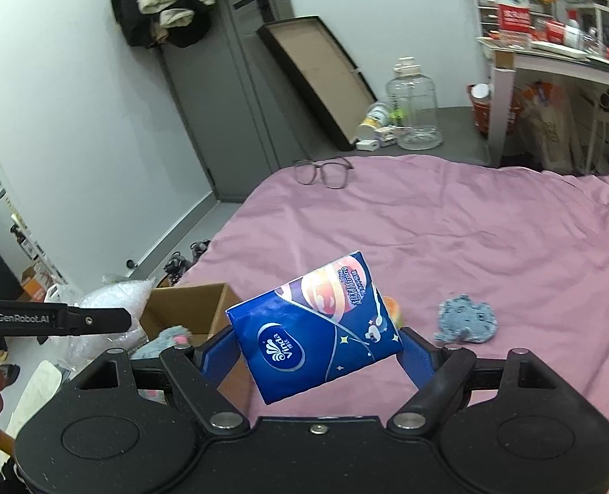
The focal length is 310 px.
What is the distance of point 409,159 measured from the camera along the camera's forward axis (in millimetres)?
580

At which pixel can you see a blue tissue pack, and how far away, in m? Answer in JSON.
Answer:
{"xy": [309, 330], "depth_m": 0.124}

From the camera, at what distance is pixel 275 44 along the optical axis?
669 millimetres

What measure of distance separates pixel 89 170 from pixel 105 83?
407 millimetres

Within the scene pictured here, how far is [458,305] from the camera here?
303 mm

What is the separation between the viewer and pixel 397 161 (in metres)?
0.586

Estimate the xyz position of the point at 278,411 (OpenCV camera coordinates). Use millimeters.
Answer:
(-29, 172, 294)

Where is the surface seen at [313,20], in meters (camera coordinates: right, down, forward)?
(0.020, -0.767, 0.852)

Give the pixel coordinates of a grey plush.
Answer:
[164, 339]

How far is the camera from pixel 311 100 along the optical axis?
75.0 cm

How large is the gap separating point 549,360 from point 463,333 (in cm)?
10.3

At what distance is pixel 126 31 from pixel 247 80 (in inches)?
25.31

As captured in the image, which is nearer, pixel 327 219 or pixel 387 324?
pixel 387 324

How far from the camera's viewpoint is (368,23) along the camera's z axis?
0.829m

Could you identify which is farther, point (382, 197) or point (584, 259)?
point (382, 197)

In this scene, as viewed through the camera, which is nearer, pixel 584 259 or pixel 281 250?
pixel 584 259

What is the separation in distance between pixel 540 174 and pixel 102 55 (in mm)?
1633

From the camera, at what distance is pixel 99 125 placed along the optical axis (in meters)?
1.094

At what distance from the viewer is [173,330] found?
12.95 inches
